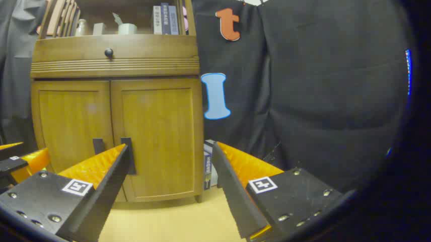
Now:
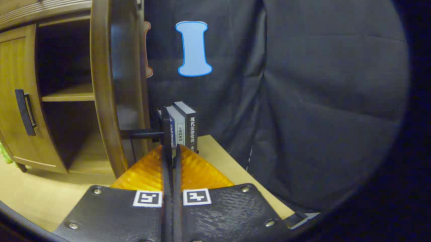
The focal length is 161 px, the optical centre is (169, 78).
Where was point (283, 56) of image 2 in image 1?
[285, 95]
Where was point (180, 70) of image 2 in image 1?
[206, 114]
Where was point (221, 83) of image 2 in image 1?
[237, 122]
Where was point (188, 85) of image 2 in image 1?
[213, 126]
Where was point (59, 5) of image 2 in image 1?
[135, 67]
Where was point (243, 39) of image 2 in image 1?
[253, 84]
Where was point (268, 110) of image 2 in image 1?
[274, 139]
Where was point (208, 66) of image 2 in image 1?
[227, 110]
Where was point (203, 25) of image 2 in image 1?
[222, 76]
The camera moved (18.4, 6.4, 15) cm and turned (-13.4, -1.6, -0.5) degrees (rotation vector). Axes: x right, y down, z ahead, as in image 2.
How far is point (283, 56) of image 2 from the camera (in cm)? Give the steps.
In image 1: (285, 95)
Lens distortion: too large to triangulate
Estimated depth: about 70.9 cm
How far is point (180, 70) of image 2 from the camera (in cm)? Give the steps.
In image 1: (206, 114)
Lens distortion: too large to triangulate
Estimated depth: about 76.0 cm
